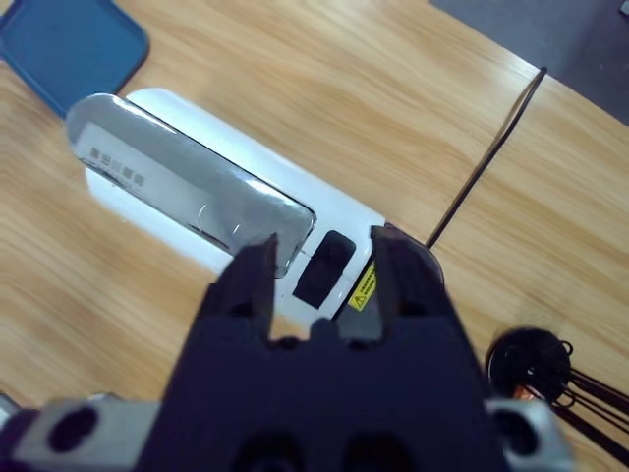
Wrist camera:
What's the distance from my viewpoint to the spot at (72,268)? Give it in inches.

16.2 in

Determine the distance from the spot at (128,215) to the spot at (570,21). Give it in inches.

68.5 in

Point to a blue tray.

(69,44)

